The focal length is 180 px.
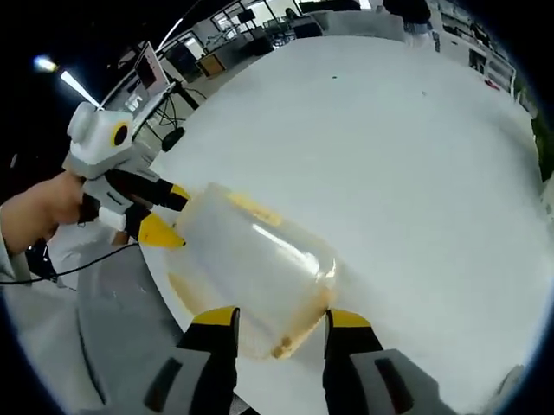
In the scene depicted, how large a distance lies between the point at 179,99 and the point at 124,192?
326.3 centimetres

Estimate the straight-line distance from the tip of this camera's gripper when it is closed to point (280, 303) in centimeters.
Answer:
7.0

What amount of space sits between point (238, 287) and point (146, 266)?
28.1 centimetres

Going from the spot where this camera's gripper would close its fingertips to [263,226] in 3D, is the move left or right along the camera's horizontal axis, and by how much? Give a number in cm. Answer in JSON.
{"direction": "left", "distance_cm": 3.0}

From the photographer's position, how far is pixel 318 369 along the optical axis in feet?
0.465

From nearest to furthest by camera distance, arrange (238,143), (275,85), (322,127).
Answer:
(322,127)
(238,143)
(275,85)

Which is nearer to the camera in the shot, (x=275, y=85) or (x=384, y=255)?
(x=384, y=255)

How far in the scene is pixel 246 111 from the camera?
0.380 m

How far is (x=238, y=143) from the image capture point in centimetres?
33.3

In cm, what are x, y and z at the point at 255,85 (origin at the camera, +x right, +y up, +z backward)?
(-6.8, 41.6, -44.4)

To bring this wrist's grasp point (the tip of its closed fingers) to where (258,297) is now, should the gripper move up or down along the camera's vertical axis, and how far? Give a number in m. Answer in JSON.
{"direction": "down", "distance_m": 0.035}

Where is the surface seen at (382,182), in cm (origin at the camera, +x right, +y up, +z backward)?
(12.8, 4.6, -19.4)

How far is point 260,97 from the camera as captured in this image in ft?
1.284

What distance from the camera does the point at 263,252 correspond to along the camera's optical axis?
21.8 centimetres

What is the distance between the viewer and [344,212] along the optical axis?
0.659ft

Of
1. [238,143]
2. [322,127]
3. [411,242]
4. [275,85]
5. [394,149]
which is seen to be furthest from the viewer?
[275,85]

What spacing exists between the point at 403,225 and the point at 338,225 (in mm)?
78

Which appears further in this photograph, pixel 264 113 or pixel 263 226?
pixel 264 113

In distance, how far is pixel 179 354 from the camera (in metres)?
0.051

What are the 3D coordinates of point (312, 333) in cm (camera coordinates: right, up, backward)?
(3.7, -11.8, -16.2)

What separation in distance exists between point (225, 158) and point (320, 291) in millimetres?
286

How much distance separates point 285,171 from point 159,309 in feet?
1.097

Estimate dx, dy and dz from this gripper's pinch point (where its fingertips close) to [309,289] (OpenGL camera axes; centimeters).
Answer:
(2.2, -1.8, -5.4)

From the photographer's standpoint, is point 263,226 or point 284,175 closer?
point 263,226

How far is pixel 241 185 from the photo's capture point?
0.920 ft

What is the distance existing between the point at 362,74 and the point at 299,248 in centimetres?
43.1

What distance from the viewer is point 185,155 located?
413 mm
